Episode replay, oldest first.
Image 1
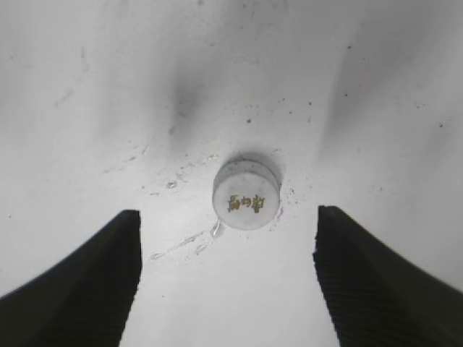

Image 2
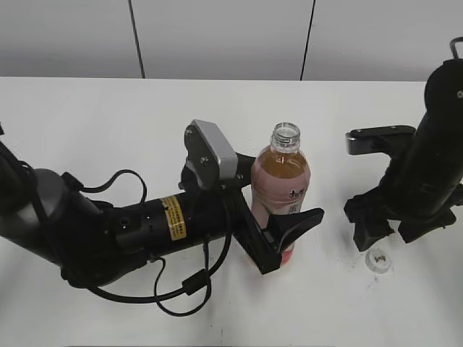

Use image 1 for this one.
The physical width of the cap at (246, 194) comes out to 2.8 cm.
